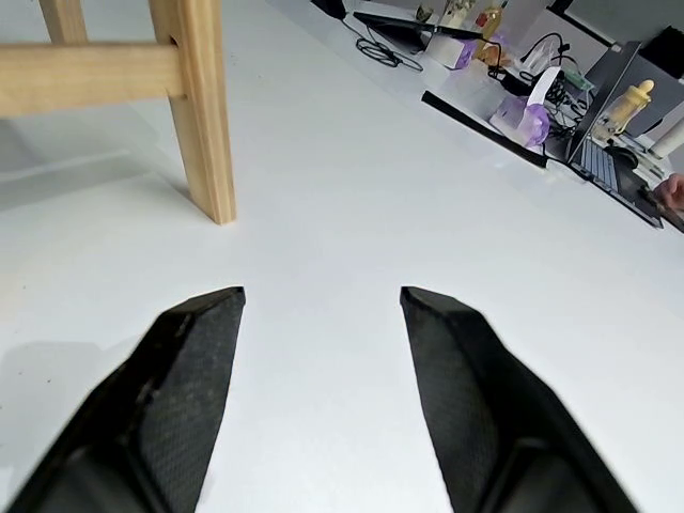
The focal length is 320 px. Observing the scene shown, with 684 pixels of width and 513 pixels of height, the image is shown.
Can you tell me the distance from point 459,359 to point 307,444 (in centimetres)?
12.9

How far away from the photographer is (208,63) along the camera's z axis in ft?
0.535

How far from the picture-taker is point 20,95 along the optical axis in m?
0.126

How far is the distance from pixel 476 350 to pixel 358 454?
0.438ft

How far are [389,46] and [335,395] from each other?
26.13 inches

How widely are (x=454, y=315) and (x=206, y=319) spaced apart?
2.24 inches

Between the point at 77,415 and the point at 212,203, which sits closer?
the point at 77,415

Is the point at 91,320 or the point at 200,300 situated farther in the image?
the point at 91,320

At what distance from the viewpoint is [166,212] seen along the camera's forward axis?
0.729ft

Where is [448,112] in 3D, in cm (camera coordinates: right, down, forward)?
(17.8, -25.6, 51.3)

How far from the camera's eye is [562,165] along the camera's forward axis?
0.554 metres

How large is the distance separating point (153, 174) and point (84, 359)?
13.9cm

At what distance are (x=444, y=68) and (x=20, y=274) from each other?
739mm

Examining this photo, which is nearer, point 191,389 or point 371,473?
point 191,389

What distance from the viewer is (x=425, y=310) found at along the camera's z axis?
0.082 metres

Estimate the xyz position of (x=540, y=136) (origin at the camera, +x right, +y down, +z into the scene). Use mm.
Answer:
(350, -237, 555)

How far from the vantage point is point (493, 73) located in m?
0.770

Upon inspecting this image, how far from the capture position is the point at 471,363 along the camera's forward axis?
0.205 feet

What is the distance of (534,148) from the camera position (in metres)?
0.556

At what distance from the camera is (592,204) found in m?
0.494

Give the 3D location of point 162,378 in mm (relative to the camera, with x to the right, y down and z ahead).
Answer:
(-31, 19, 59)

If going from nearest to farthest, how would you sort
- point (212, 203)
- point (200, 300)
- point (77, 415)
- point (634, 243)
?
point (77, 415) → point (200, 300) → point (212, 203) → point (634, 243)

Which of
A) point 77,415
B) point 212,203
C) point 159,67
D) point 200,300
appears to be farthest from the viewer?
point 212,203
